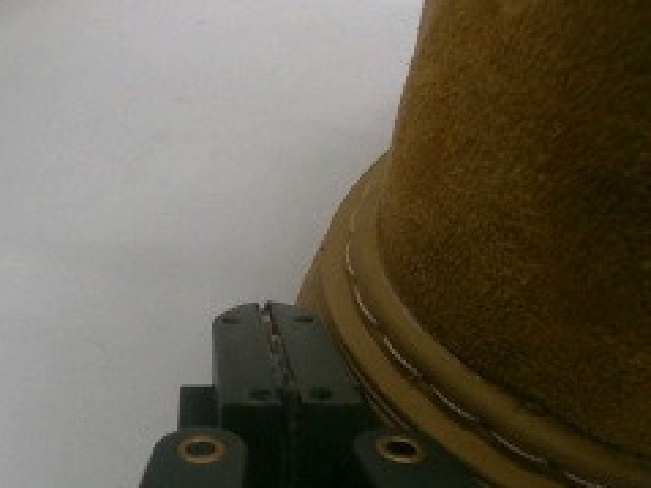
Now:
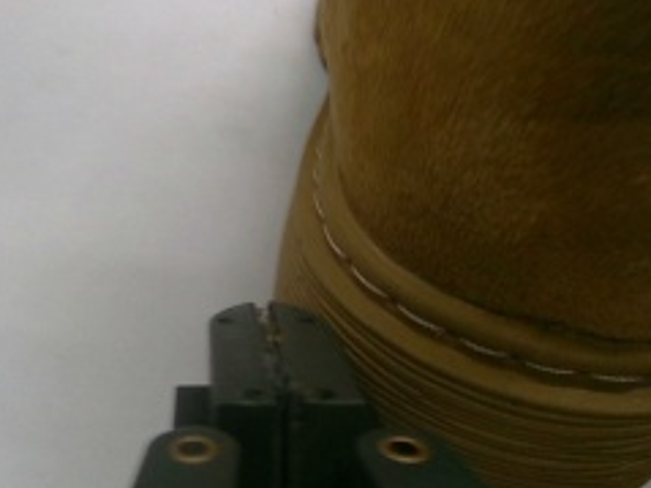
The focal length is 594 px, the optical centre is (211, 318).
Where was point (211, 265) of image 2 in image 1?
hidden
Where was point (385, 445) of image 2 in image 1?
on the gripper
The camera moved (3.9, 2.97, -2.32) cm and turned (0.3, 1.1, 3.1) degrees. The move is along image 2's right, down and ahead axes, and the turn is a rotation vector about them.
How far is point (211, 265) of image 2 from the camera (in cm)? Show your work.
Match in image 1: hidden, so can't triangulate
Depth by eye ≈ 16.6 cm
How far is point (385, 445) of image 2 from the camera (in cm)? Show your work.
Match in image 1: it moves with the camera, so can't triangulate
Depth by eye ≈ 6.8 cm
